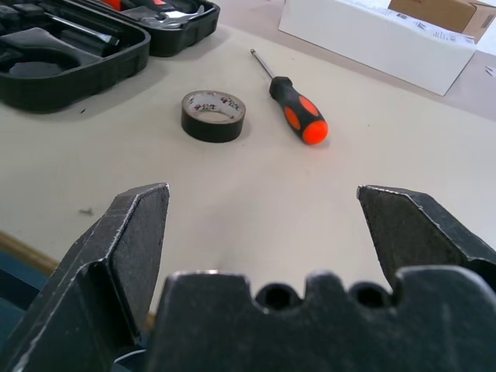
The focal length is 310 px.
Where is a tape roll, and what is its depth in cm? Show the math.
Pixel: (212, 108)
Endpoints: (182, 115), (243, 118)
Apparent size = sqrt((243 - 182)^2 + (118 - 115)^2) = 61 px
Physical size: about 5.0 cm
Distance from the camera = focal length * physical size / apparent size = 310 * 5.0 / 61 = 25.4 cm
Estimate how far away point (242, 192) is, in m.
0.224
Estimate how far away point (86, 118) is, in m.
0.244
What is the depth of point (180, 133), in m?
0.259
